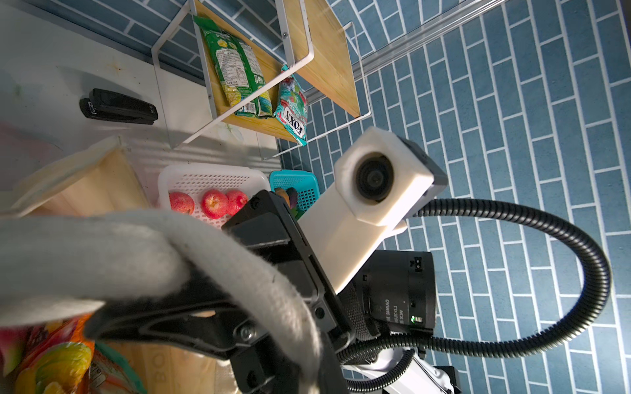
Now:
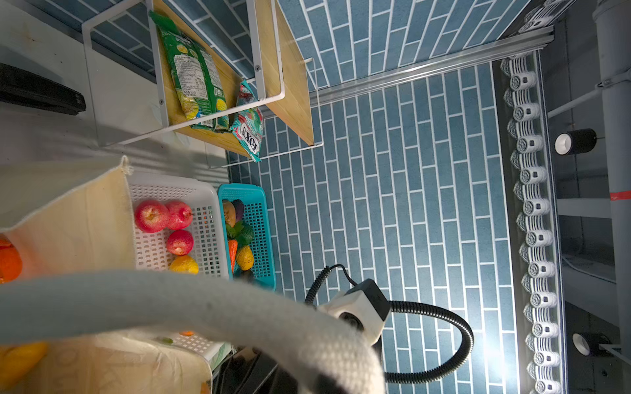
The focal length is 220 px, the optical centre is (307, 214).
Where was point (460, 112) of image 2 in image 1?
[559, 33]
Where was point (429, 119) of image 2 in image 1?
[510, 55]
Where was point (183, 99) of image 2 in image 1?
[227, 90]
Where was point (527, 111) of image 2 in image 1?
out of view
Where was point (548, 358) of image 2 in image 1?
out of view
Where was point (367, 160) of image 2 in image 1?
[427, 124]
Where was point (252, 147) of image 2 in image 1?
[298, 130]
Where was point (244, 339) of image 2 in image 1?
moved
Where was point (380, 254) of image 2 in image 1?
[450, 231]
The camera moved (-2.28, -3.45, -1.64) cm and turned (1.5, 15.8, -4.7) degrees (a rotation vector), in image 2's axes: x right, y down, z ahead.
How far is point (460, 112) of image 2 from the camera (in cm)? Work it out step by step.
Same point in image 1: (559, 33)
Lens distortion: small, but non-square pixels can throw off triangulation
Depth ≈ 63.4 cm
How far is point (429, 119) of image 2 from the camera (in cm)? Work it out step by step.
Same point in image 1: (510, 55)
Lens distortion: small, but non-square pixels can throw off triangulation
Depth ≈ 65.2 cm
